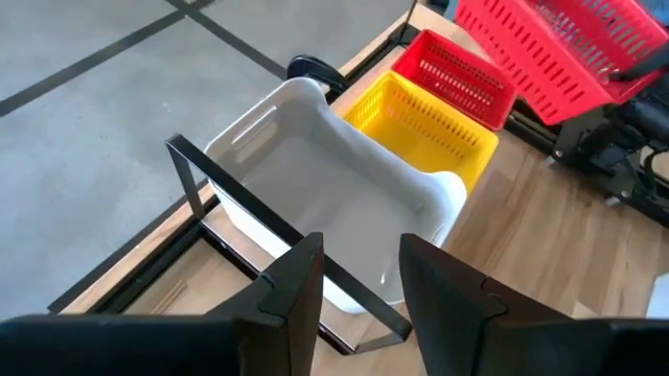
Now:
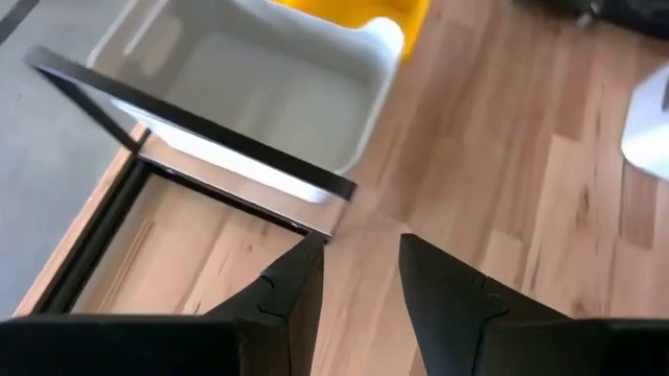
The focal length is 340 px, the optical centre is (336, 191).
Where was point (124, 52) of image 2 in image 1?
[231, 143]
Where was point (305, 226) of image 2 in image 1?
[332, 333]
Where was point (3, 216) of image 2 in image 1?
[21, 217]
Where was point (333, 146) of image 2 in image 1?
[375, 261]
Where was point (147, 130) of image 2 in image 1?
[215, 198]
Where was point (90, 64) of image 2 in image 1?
[205, 149]
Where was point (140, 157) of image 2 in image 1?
[200, 223]
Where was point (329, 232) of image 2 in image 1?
[353, 346]
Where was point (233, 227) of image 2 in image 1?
hidden
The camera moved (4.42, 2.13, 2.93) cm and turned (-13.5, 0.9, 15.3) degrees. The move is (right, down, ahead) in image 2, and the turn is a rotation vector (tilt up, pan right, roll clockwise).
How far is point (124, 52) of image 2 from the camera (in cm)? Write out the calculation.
Match in image 1: (231, 143)
Lens distortion: small
Without the rotation = (231, 143) rotated by (13.5, -0.9, -15.3) degrees = (199, 90)
Disparity in x = 199 − 124 = 75 px
Pixels from centre = 199 − 336 = -137 px
Depth = (focal length × move right − pixels from centre × move ahead) ÷ disparity = (340 × 4.42 − (-137) × 2.93) ÷ 75 = (1502.8 − (-401.41)) ÷ 75 = 1904.21 ÷ 75 = 25.4 cm
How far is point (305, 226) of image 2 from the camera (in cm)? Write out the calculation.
Match in image 1: (332, 333)
Lens distortion: small
Without the rotation = (332, 333) rotated by (13.5, -0.9, -15.3) degrees = (352, 244)
Disparity in x = 352 − 305 = 47 px
Pixels from centre = 352 − 336 = 16 px
Depth = (focal length × move right − pixels from centre × move ahead) ÷ disparity = (340 × 4.42 − 16 × 2.93) ÷ 47 = (1502.8 − 46.88) ÷ 47 = 1455.92 ÷ 47 = 31.0 cm
